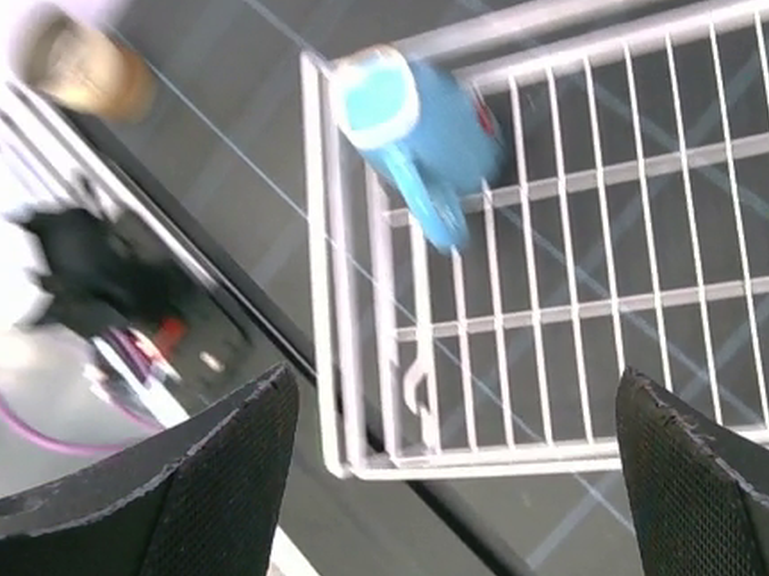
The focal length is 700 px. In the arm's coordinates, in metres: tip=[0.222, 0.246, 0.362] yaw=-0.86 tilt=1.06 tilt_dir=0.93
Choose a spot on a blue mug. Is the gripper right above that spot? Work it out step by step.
Blue mug: pixel (423, 132)
Spot straight below the gripper: (649, 389)
Error right in the picture ≈ -0.105 m
Error up in the picture ≈ 0.143 m
Picture right, in the arm's axes = (cos(yaw), sin(yaw)) = (cos(-0.86), sin(-0.86)) = (0.652, -0.758)
Picture up, in the arm's axes = (-sin(yaw), cos(yaw)) = (0.758, 0.652)
Move = error right * picture right + error up * picture up = -0.105 * (0.652, -0.758) + 0.143 * (0.758, 0.652) = (0.040, 0.173) m
Target = tip + move = (0.222, 0.246) + (0.040, 0.173) = (0.262, 0.419) m
Distance to move = sqrt(0.040^2 + 0.173^2) = 0.178 m
Lined up (within 0.02 m)? 0.178 >= 0.02, so no
